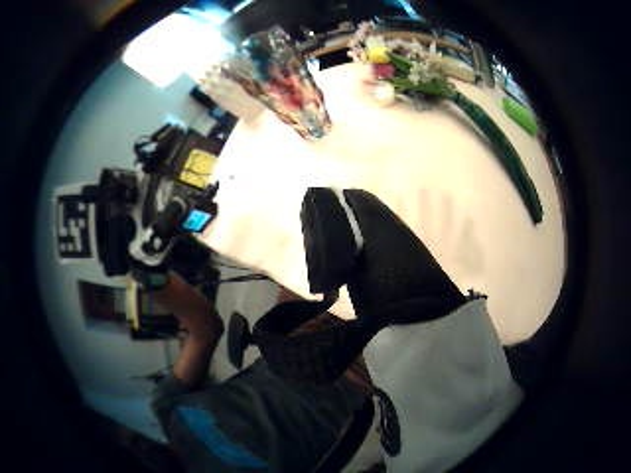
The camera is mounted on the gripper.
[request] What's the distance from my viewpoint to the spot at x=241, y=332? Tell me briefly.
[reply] Close to 41.8 cm.
